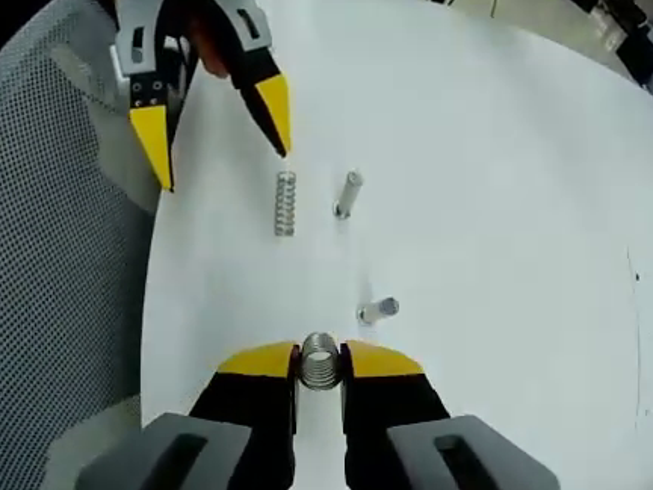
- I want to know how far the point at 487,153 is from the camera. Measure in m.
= 0.314
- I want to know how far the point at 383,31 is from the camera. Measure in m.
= 0.364
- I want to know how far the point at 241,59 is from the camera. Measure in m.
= 0.164
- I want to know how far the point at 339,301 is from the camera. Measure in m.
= 0.245
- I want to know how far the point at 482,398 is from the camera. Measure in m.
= 0.231
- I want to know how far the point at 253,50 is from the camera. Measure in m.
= 0.165
